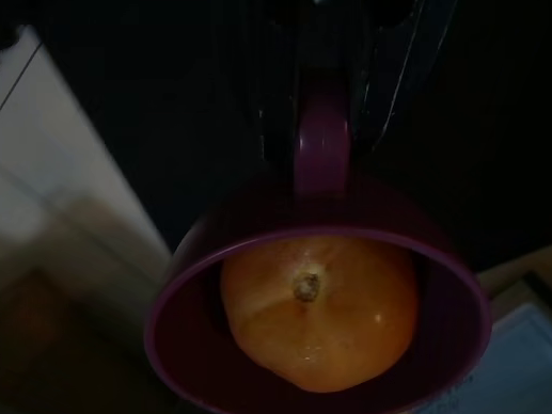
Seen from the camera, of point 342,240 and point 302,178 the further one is point 342,240.
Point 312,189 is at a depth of 8 cm.
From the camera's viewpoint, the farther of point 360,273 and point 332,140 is point 360,273.
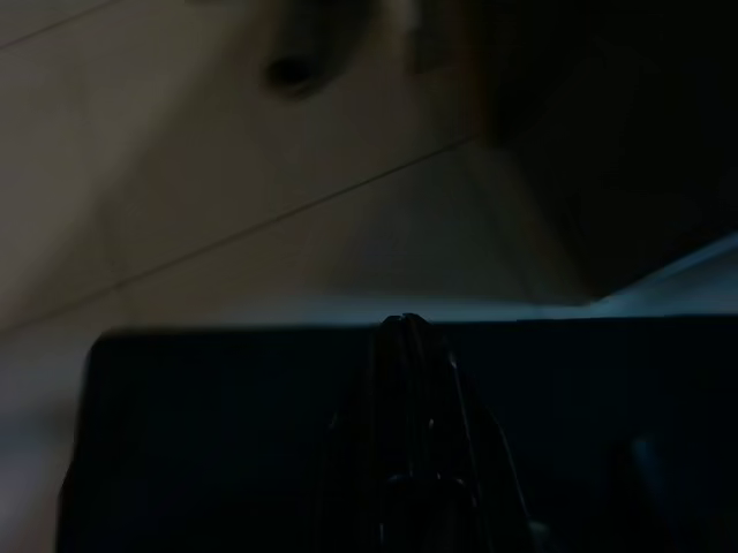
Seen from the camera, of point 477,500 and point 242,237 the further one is point 242,237.
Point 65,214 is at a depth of 79 cm.
